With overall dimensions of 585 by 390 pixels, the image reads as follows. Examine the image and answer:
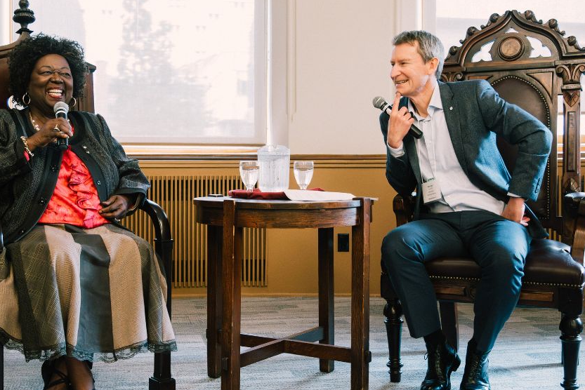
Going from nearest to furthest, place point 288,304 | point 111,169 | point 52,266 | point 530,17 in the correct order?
point 52,266, point 111,169, point 530,17, point 288,304

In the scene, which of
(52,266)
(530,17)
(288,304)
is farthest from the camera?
(288,304)

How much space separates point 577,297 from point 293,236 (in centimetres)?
204

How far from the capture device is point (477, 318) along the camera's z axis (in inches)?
86.6

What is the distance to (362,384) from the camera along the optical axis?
2.20 m

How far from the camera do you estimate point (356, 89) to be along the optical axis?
3.92 meters

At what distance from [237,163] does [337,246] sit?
753mm

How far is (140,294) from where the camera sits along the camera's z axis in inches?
79.9

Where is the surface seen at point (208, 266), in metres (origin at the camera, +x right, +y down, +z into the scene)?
(-0.29, 0.25, 2.40)

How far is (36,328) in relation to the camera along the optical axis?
188 cm

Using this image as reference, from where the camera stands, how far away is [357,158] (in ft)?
12.9

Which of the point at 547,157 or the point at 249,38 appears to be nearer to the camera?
the point at 547,157

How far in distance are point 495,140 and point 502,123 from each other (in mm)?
167

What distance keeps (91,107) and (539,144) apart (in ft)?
5.37

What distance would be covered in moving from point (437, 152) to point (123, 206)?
1148 millimetres

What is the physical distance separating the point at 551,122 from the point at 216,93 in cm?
199

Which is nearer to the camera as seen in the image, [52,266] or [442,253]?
[52,266]

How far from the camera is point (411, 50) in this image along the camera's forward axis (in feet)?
8.34

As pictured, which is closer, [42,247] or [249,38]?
[42,247]

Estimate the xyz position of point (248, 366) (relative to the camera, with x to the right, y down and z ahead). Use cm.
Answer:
(-17, 65, 261)

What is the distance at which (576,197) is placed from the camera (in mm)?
2463

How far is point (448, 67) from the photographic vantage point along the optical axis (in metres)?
2.98

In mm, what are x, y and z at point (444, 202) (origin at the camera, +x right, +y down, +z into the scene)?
(548, 25, 2510)
